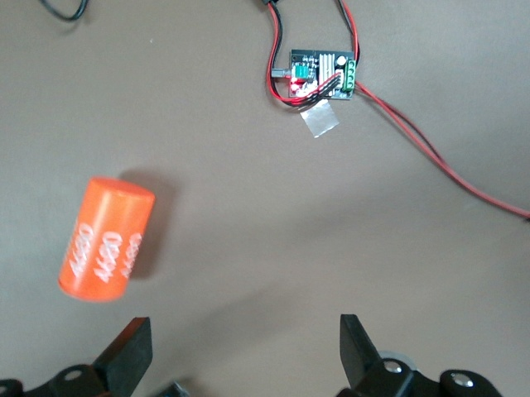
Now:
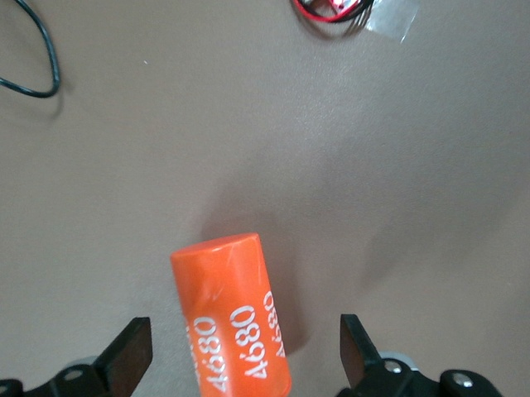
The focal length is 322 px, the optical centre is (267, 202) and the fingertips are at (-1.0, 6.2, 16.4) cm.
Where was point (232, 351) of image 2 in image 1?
[93, 256]
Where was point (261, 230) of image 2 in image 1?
[162, 195]
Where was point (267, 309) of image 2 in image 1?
[131, 245]
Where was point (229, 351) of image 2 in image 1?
[92, 255]
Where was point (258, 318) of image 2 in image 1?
[122, 246]
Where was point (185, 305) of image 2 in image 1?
[81, 212]
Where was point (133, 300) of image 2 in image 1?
[51, 188]
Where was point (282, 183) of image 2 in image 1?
[192, 174]
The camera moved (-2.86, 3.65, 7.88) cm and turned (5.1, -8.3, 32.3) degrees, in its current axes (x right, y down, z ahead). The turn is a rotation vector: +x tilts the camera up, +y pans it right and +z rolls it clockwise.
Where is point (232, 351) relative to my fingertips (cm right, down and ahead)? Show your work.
In image 1: (93, 256)
Lens distortion: small
Corrected for the turn = (93, 256) rotated by (-5.1, 8.3, -32.3) degrees = (203, 351)
Parallax in x = 203 − 232 = -29 px
Pixels from centre = 203 − 267 = -64 px
Depth = (focal length × move right − pixels from centre × move ahead) ÷ parallax = (322 × (-2.86) − (-64) × 7.88) ÷ (-29) = (-920.92 − (-504.32)) ÷ (-29) = -416.6 ÷ (-29) = 14.4 cm
Right of the camera = (x − centre x) × depth ÷ focal length = (232 − 267) × 14.4 ÷ 322 = -1.6 cm
Down from the camera = (y − centre y) × depth ÷ focal length = (351 − 202) × 14.4 ÷ 322 = 6.7 cm
From the fingertips = (right, down, depth) − fingertips = (-1.6, 6.7, 14.4) − (-1.0, 6.2, 16.4) = (-0.6, 0.5, -2.0) cm
Between the fingers? yes
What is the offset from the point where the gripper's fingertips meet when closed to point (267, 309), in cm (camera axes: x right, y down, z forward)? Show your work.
In image 1: (131, 245)
Lens distortion: small
Corrected for the turn = (131, 245) rotated by (-5.1, 8.3, -32.3) degrees = (228, 324)
Parallax in x = 228 − 267 = -39 px
Pixels from centre = 228 − 267 = -39 px
Depth = (focal length × move right − pixels from centre × move ahead) ÷ parallax = (322 × (-2.86) − (-39) × 7.88) ÷ (-39) = (-920.92 − (-307.32)) ÷ (-39) = -613.6 ÷ (-39) = 15.7 cm
Right of the camera = (x − centre x) × depth ÷ focal length = (267 − 267) × 15.7 ÷ 322 = 0.0 cm
Down from the camera = (y − centre y) × depth ÷ focal length = (309 − 202) × 15.7 ÷ 322 = 5.2 cm
From the fingertips = (right, down, depth) − fingertips = (0.0, 5.2, 15.7) − (-1.0, 6.2, 16.4) = (1.0, -1.0, -0.7) cm
Between the fingers? maybe
